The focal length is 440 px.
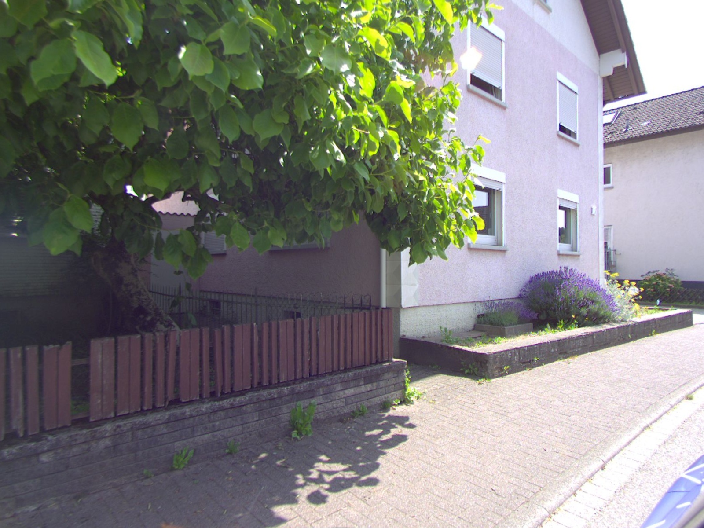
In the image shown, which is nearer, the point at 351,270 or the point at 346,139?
the point at 346,139

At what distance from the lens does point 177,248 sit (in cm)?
315

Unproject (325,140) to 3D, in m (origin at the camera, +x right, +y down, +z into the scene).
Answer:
(-0.18, -0.79, 2.88)

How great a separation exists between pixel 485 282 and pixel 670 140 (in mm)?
15890

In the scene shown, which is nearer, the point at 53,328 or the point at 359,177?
the point at 359,177

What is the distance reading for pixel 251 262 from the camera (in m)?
9.36

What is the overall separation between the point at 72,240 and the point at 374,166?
2.10 meters

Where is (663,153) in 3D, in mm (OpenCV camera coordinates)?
(13002, -4454, 18424)

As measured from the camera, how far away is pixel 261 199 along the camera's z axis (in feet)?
13.7

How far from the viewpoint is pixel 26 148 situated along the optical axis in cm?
234

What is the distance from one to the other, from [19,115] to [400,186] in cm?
273

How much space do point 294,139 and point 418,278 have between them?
389 centimetres

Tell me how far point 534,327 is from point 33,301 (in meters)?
9.14

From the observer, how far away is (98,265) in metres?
4.55

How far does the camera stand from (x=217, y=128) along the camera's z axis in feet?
7.43

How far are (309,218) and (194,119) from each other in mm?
1476

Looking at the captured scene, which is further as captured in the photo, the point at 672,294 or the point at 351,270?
the point at 672,294

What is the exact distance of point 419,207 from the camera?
475 centimetres

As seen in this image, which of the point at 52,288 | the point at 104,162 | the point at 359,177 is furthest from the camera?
the point at 52,288

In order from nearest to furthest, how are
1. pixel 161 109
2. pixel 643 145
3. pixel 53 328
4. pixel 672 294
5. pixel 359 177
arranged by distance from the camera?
1. pixel 161 109
2. pixel 359 177
3. pixel 53 328
4. pixel 672 294
5. pixel 643 145

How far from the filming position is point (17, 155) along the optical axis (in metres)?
2.31

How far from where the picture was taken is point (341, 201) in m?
3.93

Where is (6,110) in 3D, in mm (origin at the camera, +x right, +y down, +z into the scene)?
(-1746, -748, 2166)
